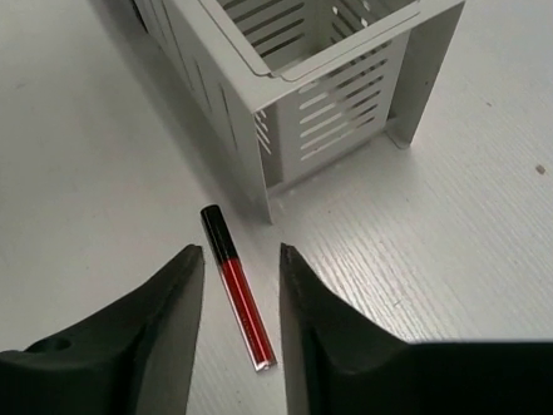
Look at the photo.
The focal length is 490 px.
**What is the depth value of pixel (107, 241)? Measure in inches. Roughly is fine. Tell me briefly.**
Looking through the camera, pixel (107, 241) is about 12 inches away.

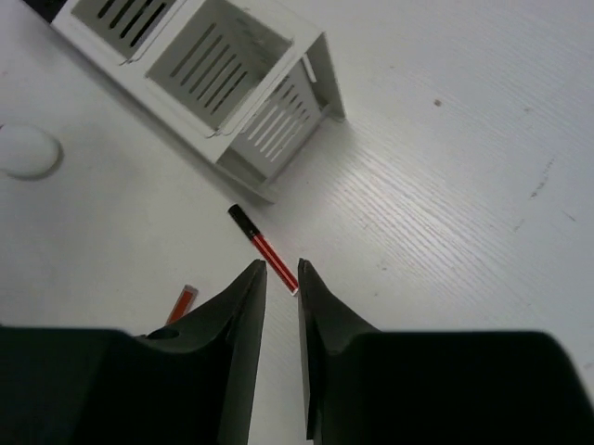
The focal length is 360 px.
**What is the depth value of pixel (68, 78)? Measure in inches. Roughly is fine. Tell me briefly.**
Looking through the camera, pixel (68, 78) is about 17 inches away.

